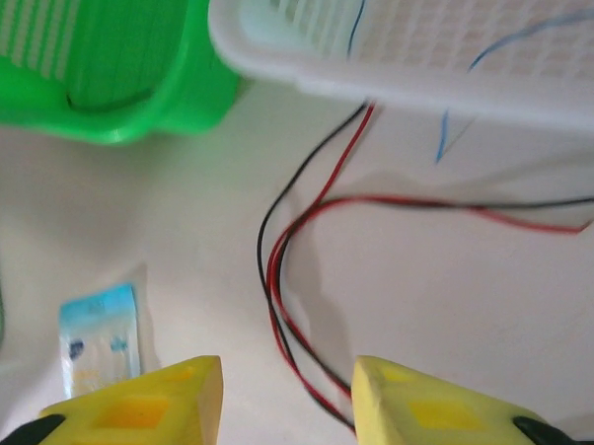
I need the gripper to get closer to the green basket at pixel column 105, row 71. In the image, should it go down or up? up
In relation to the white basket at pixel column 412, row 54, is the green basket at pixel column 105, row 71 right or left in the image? left
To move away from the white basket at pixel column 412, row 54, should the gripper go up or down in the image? down
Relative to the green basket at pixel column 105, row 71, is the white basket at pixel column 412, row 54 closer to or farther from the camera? closer
